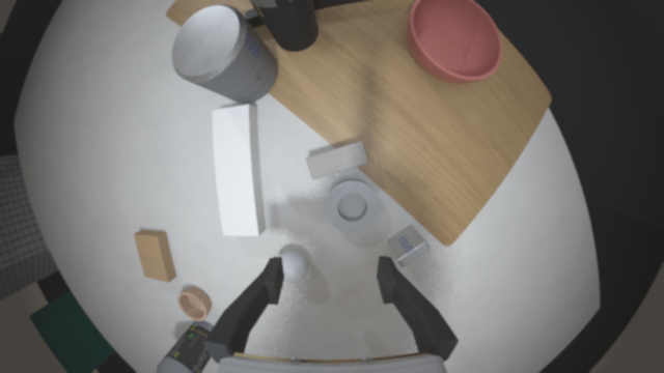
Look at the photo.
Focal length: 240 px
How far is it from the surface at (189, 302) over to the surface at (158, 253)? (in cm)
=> 9.5
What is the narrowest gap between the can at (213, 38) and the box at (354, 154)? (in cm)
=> 8.9
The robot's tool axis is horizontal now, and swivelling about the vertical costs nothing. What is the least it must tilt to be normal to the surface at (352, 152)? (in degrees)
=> 90
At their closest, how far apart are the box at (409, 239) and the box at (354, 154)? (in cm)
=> 9.1
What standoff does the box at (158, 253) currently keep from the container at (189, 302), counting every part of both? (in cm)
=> 2.3
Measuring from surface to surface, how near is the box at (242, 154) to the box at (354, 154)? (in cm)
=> 5.9
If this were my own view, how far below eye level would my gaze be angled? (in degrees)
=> 81
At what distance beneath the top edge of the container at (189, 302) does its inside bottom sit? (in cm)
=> 2.0
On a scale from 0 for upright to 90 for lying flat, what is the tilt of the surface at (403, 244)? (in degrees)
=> 0
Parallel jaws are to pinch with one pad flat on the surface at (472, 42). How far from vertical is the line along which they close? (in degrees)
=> 58
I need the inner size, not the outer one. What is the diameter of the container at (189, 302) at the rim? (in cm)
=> 4.4
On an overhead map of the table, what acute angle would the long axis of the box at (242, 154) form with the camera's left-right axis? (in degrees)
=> 87
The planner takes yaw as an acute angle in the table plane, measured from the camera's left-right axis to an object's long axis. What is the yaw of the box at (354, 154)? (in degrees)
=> 17
